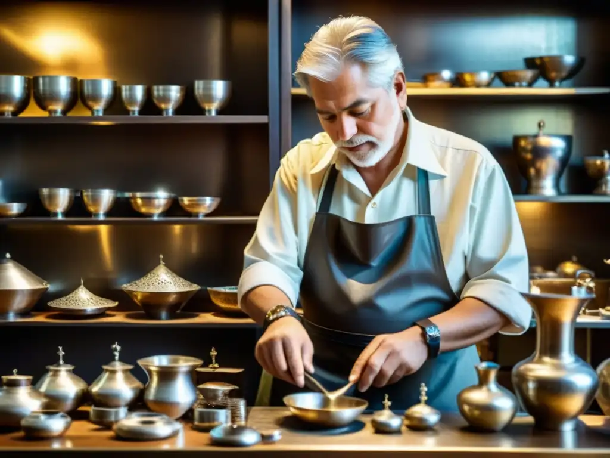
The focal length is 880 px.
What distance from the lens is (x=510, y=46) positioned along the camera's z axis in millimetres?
4215

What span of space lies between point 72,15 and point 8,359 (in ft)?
5.72

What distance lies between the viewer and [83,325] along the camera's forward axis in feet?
12.8

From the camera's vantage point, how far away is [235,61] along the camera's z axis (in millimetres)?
4262

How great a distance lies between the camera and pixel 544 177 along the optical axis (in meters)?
3.97

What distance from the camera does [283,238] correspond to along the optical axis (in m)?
2.49

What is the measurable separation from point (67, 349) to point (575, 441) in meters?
3.22

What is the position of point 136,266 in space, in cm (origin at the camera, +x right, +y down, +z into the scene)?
(-83, 18, 434)

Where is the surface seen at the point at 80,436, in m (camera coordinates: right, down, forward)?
(-0.45, 0.41, 1.75)

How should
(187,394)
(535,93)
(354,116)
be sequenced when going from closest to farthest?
(187,394) → (354,116) → (535,93)

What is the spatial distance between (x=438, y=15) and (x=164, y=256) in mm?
1779

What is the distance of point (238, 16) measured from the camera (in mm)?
4246

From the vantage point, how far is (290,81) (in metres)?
3.90

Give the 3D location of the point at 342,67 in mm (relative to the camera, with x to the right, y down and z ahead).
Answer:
(96, -409, 2217)

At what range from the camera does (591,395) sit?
1729mm

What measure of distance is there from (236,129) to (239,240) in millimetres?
542

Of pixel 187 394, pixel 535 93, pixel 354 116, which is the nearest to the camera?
pixel 187 394

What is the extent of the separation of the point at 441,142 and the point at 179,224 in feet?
6.07

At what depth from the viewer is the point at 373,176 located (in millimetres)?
2500

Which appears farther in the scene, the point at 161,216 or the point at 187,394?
the point at 161,216

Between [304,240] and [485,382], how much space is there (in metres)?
0.88

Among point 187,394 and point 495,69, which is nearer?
point 187,394

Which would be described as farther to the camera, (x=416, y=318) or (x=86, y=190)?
(x=86, y=190)
